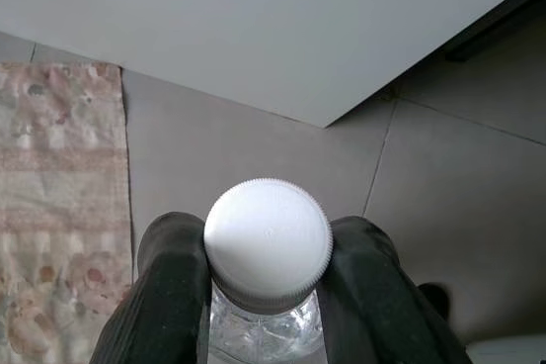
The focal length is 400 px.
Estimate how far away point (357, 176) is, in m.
0.649
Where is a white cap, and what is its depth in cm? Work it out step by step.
Location: (268, 238)
Opposite edges: (229, 298), (302, 189)
Size in pixels = sqrt((302 - 229)^2 + (298 - 189)^2) = 131 px
True size ≈ 2.8 cm
Distance from the camera = focal length * true size / size in pixels = 400 * 2.8 / 131 = 8.5 cm
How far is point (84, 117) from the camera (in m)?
0.627
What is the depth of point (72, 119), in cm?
62.6
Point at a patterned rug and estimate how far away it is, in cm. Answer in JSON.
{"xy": [25, 226], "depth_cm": 62.8}
